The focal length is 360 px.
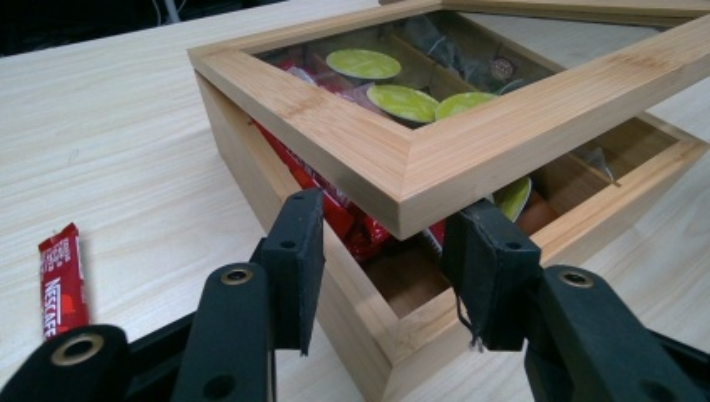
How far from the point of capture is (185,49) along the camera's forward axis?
16.61 inches

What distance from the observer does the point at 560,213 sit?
0.213 m

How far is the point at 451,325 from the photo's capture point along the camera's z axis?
131 millimetres

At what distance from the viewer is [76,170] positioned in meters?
0.282

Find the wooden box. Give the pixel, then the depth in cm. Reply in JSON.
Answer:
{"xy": [335, 275], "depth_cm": 14.1}

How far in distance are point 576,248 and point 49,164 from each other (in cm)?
37.2

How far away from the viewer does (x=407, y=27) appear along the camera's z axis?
0.964 feet

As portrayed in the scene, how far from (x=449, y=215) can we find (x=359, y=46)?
0.723ft

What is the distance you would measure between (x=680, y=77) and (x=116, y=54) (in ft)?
1.618

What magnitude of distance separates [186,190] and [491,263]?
9.91 inches

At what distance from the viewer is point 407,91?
24.0 centimetres

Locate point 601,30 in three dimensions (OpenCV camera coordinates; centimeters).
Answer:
(14.4, -9.8, 20.8)

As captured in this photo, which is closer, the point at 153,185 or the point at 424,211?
the point at 424,211

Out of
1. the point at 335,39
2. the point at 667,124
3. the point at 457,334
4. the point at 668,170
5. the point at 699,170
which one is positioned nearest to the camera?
the point at 457,334

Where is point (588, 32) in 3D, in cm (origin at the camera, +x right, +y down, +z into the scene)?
(13.8, -9.8, 21.1)

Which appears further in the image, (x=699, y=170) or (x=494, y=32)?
(x=699, y=170)

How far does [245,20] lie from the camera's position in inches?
18.94

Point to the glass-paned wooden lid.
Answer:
(436, 141)

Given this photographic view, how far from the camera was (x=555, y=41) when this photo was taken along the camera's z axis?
0.216 meters
